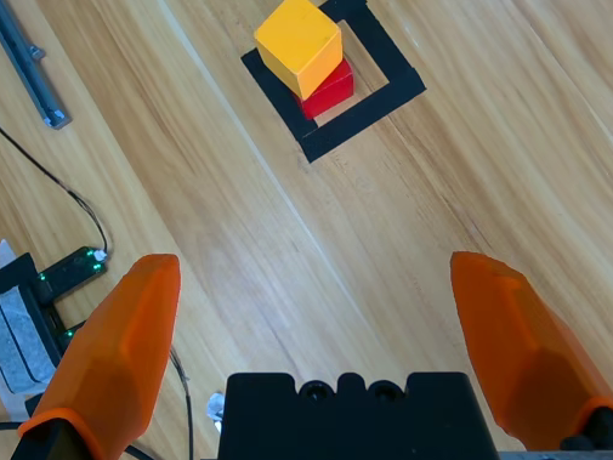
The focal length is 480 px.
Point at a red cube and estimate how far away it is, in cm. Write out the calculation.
Position in the image: (336, 87)
Edge pixels: (302, 109), (352, 73)
Apparent span = √((352 − 302)² + (109 − 73)²) = 62 px
True span ≈ 4.2 cm
Depth = focal length × true span / apparent span = 480 × 4.2 / 62 = 32.5 cm
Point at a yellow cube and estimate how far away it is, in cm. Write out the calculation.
Position in the image: (299, 39)
Edge pixels: (269, 16), (330, 72)
Apparent span = √((330 − 269)² + (72 − 16)²) = 83 px
True span ≈ 5.1 cm
Depth = focal length × true span / apparent span = 480 × 5.1 / 83 = 29.5 cm
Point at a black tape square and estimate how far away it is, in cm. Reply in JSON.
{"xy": [347, 7], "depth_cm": 36.4}
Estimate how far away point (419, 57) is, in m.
0.354
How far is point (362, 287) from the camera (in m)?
0.347
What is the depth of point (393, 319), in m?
0.343
